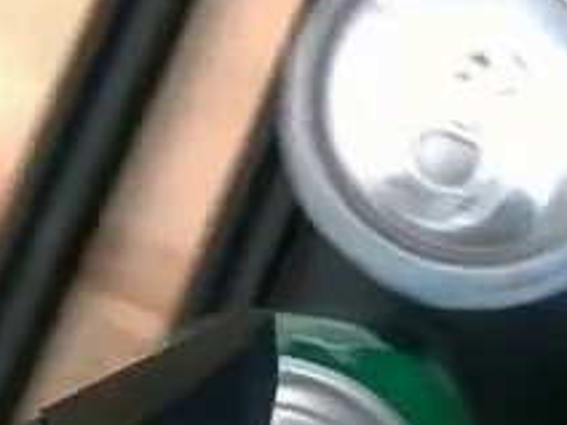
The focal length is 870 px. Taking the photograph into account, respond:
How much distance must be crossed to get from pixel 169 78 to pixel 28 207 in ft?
0.174

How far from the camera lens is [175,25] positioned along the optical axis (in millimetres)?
265

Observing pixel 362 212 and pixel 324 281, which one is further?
pixel 324 281

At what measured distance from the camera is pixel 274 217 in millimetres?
247

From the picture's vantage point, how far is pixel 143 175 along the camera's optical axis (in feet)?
0.871

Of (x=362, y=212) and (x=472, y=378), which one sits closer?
(x=362, y=212)

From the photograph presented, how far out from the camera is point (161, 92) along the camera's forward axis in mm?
267

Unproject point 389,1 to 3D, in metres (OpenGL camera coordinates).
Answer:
(0.017, 0.034, -0.137)

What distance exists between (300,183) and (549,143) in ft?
0.129

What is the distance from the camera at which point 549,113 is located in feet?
0.428

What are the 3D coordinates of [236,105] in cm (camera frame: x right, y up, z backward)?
(-1.2, 3.1, -26.2)

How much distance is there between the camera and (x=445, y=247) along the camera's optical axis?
5.21 inches

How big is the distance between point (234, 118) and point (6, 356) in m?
0.090

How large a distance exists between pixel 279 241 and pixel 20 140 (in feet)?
0.279

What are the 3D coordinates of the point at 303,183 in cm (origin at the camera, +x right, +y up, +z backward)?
(0.4, 0.5, -13.8)

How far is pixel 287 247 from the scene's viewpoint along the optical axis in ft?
0.826

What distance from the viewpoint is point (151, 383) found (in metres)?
0.086

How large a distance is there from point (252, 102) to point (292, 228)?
4.0 cm

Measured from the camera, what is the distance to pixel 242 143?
0.856ft

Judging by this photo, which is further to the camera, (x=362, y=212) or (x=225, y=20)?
(x=225, y=20)

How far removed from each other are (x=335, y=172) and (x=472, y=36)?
30 millimetres
